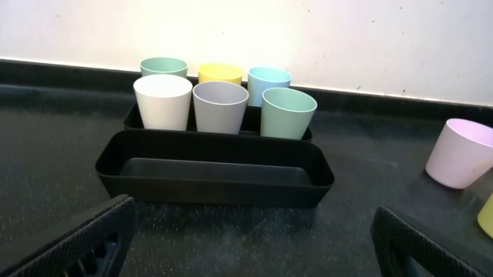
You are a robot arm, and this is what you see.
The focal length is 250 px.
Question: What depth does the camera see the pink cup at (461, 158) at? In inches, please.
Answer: about 13.2 inches

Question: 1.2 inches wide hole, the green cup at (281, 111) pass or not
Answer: no

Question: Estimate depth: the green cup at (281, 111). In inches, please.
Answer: about 12.6 inches

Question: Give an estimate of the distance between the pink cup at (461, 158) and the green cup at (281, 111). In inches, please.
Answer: about 10.0 inches

